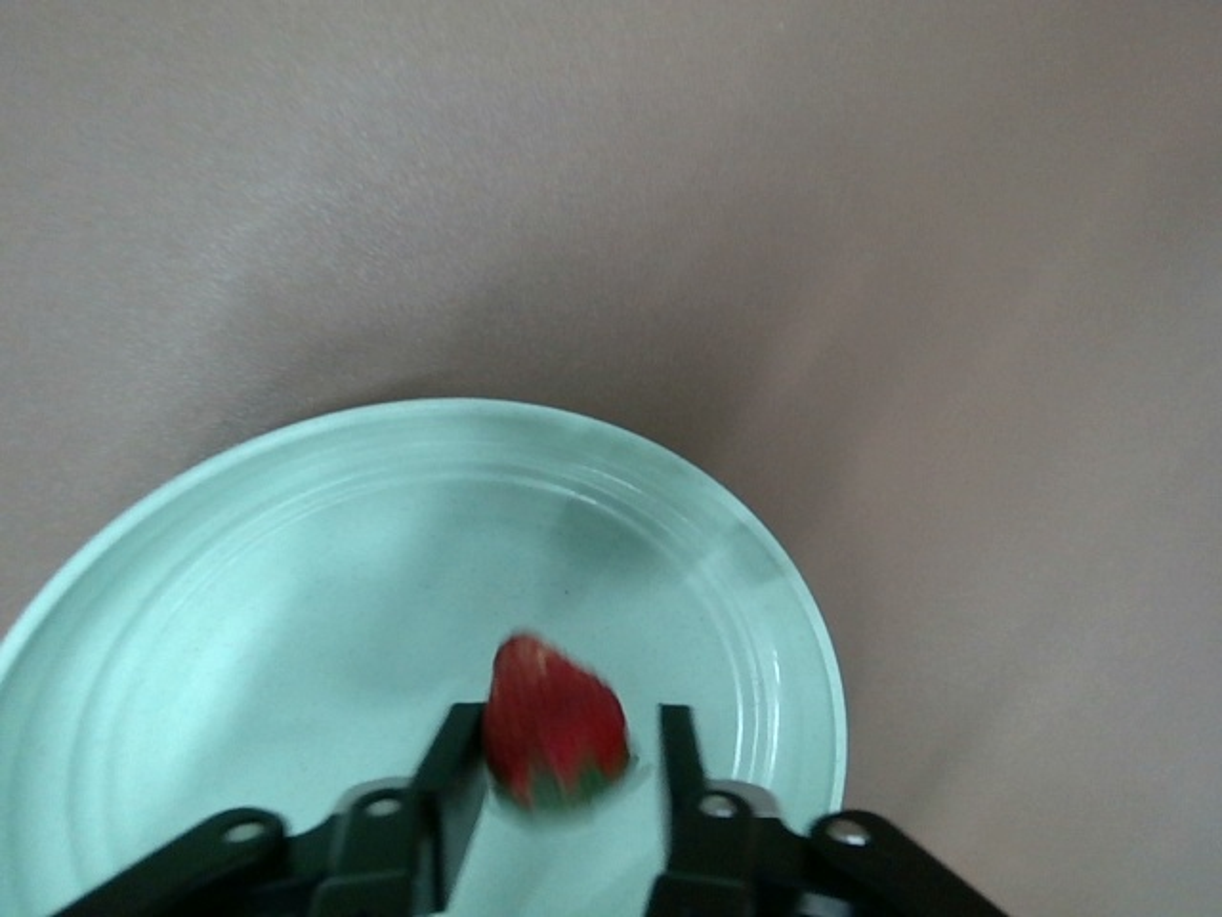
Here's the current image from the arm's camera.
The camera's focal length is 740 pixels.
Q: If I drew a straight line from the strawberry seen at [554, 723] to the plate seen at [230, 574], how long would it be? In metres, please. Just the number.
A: 0.082
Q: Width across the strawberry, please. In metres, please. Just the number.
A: 0.027
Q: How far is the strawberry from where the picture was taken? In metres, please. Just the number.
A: 0.142
